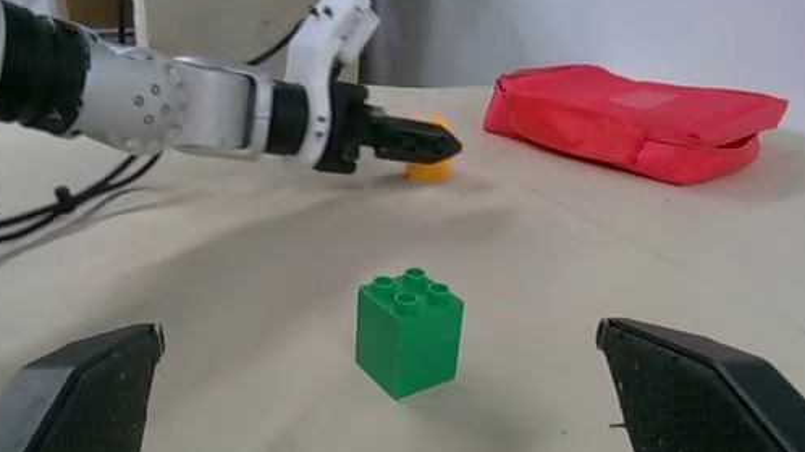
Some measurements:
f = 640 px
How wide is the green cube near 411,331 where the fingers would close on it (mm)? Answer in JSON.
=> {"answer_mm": 44}
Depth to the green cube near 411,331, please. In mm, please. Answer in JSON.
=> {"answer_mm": 246}
